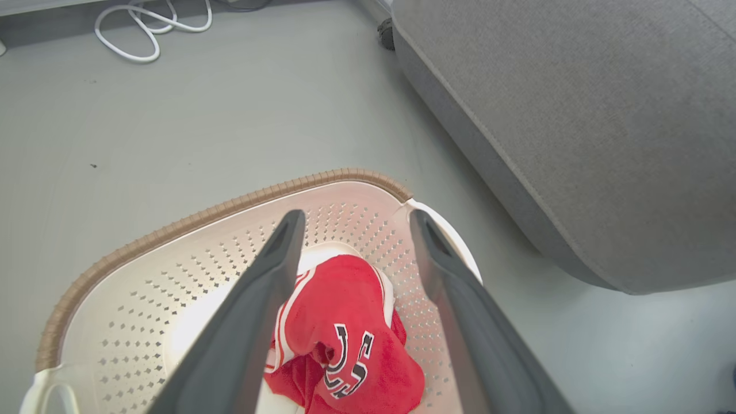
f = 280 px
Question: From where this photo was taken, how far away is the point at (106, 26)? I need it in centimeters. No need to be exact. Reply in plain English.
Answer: The z-distance from the camera to the point at (106, 26) is 47 cm.

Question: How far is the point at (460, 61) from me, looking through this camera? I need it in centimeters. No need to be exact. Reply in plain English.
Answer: Seen from the camera, the point at (460, 61) lies at a depth of 39 cm.

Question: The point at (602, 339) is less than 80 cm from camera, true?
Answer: Yes.

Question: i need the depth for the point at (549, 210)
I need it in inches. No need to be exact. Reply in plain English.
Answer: In camera coordinates, the point at (549, 210) has a depth of 14 in.

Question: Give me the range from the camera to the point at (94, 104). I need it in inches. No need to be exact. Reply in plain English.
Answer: Measured from the camera, the point at (94, 104) is 16 in away.

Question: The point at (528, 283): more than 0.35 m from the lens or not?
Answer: Yes.

